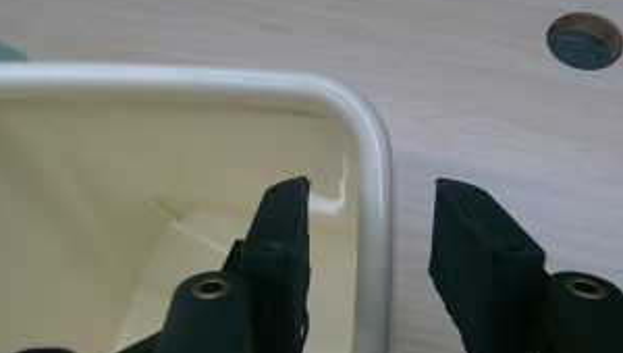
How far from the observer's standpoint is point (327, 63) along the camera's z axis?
1.086 feet

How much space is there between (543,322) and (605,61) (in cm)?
30.0

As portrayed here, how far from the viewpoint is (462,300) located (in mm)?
84

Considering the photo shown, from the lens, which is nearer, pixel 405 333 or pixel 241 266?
pixel 241 266

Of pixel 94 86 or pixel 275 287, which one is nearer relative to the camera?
pixel 275 287

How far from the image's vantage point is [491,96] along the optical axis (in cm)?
29.8

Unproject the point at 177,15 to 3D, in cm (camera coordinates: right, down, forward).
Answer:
(-10.9, -13.1, 37.5)

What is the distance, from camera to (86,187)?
23.2 centimetres

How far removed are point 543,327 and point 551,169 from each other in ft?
0.767

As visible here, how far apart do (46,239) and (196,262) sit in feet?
0.274

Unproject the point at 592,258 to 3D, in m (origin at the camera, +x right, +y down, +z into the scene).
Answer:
(0.159, 0.046, 0.246)

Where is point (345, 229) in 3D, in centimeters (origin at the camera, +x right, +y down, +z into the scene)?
(2.1, 3.1, 26.7)

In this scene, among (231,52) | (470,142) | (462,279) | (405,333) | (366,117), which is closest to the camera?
(462,279)

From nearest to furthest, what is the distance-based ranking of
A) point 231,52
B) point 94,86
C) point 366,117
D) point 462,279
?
point 462,279 → point 366,117 → point 94,86 → point 231,52

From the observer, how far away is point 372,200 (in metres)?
0.112

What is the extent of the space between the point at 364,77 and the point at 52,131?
0.199 metres

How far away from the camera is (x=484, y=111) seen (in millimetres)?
295

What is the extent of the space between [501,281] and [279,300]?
0.036 m

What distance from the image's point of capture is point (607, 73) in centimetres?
29.1

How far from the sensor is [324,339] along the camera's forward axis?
0.252 metres

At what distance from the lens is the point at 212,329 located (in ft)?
0.199

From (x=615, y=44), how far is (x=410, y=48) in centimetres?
14.1

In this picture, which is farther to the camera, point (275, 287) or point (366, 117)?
point (366, 117)
